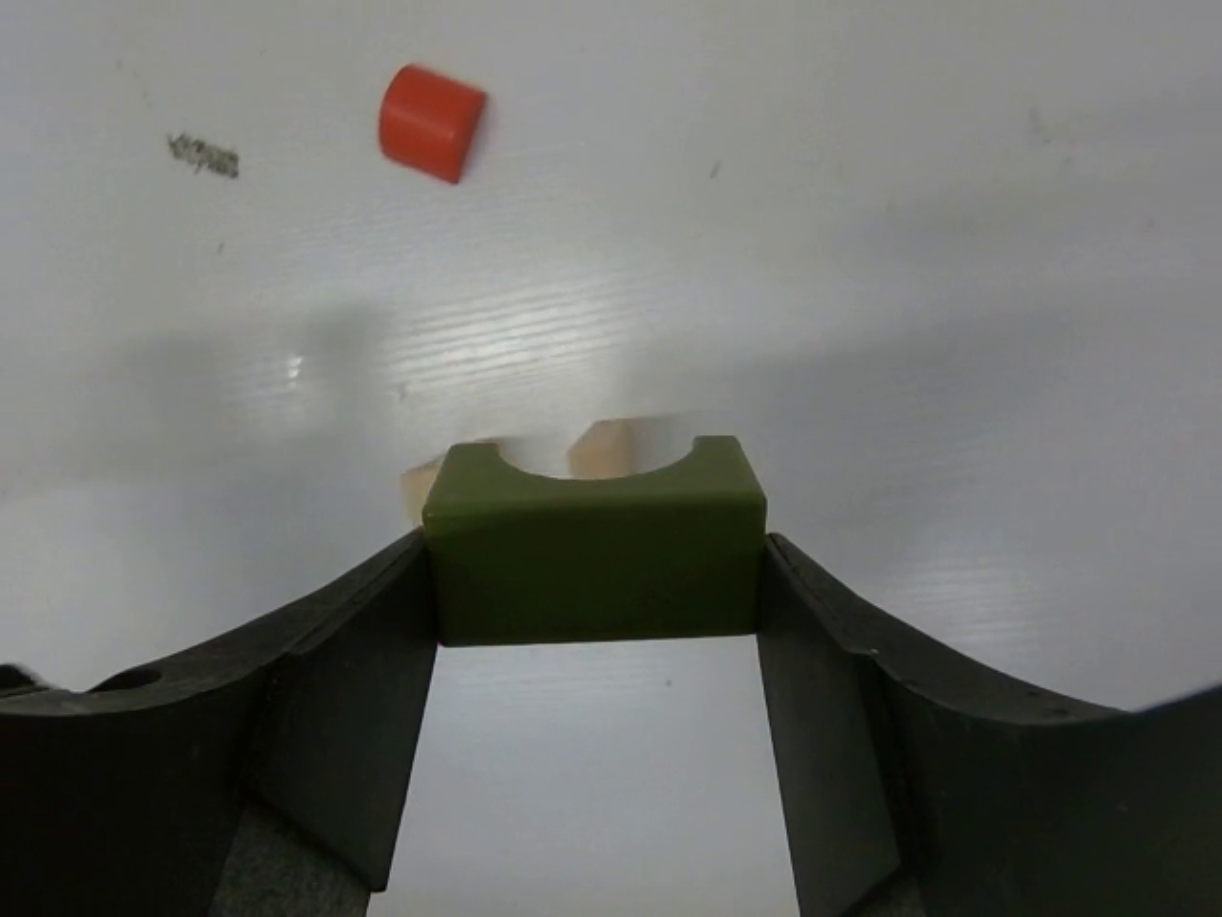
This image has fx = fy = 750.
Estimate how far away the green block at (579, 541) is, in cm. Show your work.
Real size ≈ 5.8 cm
Endpoints: (429, 545), (763, 537)
Size in pixels = √((763 - 429)² + (545 - 537)²) = 334 px
Distance = focal length × real size / size in pixels = 750 × 5.8 / 334 = 13.0 cm
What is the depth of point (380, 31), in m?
0.28
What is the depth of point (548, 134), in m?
0.29
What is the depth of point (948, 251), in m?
0.28
